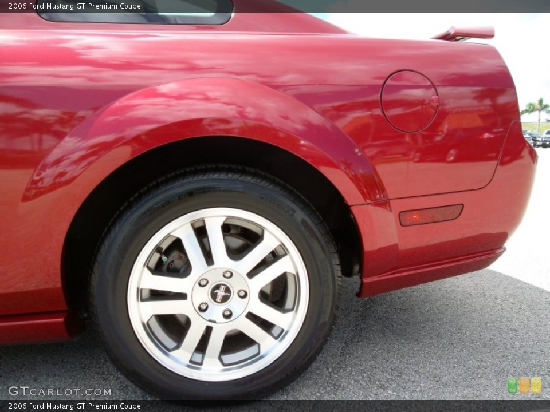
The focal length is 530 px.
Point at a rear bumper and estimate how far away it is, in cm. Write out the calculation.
Position in the image: (450, 237)
Opposite edges: (362, 276), (534, 175)
Apparent size = sqrt((534 - 362)^2 + (276 - 175)^2) = 199 px
Physical size: about 57.8 cm
Depth = focal length * physical size / apparent size = 530 * 57.8 / 199 = 153.9 cm
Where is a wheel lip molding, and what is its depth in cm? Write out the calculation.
Position in the image: (203, 120)
Opposite edges: (48, 154), (349, 137)
Apparent size = sqrt((349 - 48)^2 + (154 - 137)^2) = 301 px
Physical size: about 76.4 cm
Depth = focal length * physical size / apparent size = 530 * 76.4 / 301 = 134.5 cm
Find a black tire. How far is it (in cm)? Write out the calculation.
Position in the image: (184, 203)
Opposite edges: (91, 308), (334, 246)
Apparent size = sqrt((334 - 91)^2 + (308 - 246)^2) = 251 px
Physical size: about 66.0 cm
Depth = focal length * physical size / apparent size = 530 * 66.0 / 251 = 139.4 cm
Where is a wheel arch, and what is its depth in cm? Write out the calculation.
Position in the image: (199, 156)
Opposite edges: (73, 218), (330, 181)
Apparent size = sqrt((330 - 73)^2 + (218 - 181)^2) = 260 px
Physical size: about 72.8 cm
Depth = focal length * physical size / apparent size = 530 * 72.8 / 260 = 148.4 cm
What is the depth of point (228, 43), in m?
1.402
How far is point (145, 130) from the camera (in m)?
1.311
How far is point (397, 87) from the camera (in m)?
1.426
